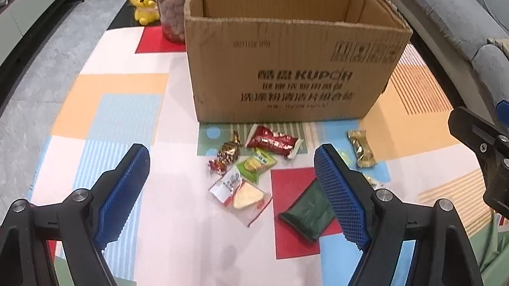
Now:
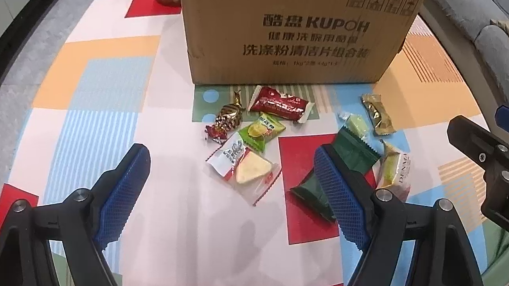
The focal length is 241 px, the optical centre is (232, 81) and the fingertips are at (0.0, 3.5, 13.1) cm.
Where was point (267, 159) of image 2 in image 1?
[260, 189]
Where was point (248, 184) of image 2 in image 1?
[243, 209]
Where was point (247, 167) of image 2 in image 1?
[242, 195]
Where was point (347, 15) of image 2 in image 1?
[331, 67]
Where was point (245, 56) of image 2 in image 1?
[242, 102]
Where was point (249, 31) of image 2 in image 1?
[245, 82]
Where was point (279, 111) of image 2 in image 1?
[272, 147]
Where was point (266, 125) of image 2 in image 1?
[260, 160]
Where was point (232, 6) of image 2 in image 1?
[231, 64]
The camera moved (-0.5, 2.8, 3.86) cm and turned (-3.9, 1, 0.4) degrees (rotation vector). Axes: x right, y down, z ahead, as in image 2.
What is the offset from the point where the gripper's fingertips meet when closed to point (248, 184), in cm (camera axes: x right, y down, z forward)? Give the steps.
In image 1: (243, 209)
Lens distortion: too large to triangulate
Estimated depth ≈ 19.2 cm
Right of the camera ≈ 1.4 cm
Down from the camera ≈ 8.8 cm
From the fingertips = (right, down, depth) - fingertips = (1.4, 8.8, 19.2) - (0.0, 3.5, 13.1) = (1.4, 5.3, 6.1) cm
Would the fingertips close on that exact spot? no
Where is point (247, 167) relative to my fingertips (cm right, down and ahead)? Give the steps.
In image 1: (242, 195)
Lens distortion: small
With the camera's turn undone = (242, 195) rotated by (3.9, -1, -0.4) degrees = (238, 175)
Shift in x = 238 - 247 = -9 px, too small to triangulate
Estimated depth ≈ 19.9 cm
Right of the camera ≈ 1.3 cm
Down from the camera ≈ 7.4 cm
From the fingertips = (right, down, depth) - fingertips = (1.3, 7.4, 19.9) - (0.0, 3.5, 13.1) = (1.3, 3.9, 6.8) cm
Would the fingertips close on that exact spot? no
